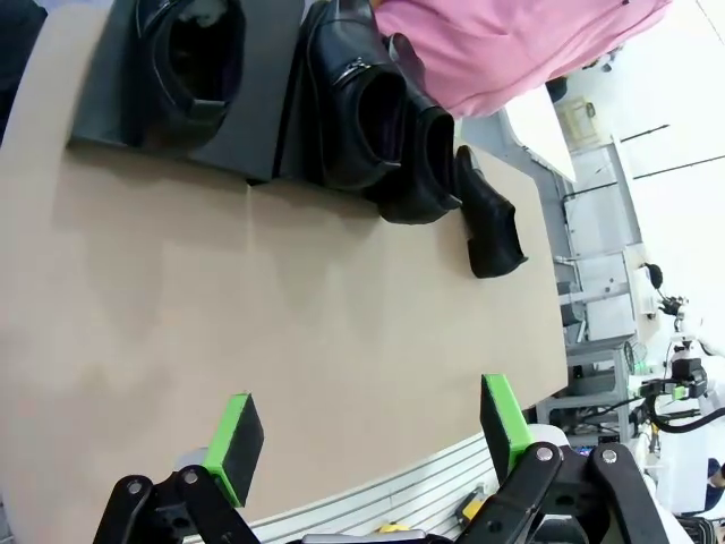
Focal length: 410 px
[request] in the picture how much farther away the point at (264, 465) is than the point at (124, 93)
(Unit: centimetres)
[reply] Looks like 10.9 centimeters.
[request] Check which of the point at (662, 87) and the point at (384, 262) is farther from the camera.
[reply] It would be the point at (662, 87).
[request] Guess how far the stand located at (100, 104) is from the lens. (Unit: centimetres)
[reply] Looks like 28.7 centimeters.
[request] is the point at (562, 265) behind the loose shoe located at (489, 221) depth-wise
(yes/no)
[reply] Yes
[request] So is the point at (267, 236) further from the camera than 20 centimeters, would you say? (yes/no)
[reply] Yes
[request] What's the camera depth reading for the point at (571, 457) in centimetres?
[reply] 9.8 centimeters from the camera.
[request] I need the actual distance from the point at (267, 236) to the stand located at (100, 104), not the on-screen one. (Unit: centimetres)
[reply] About 24.4 centimeters apart.
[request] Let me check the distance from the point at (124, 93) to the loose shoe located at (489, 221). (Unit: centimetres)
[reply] It's about 62.2 centimeters.
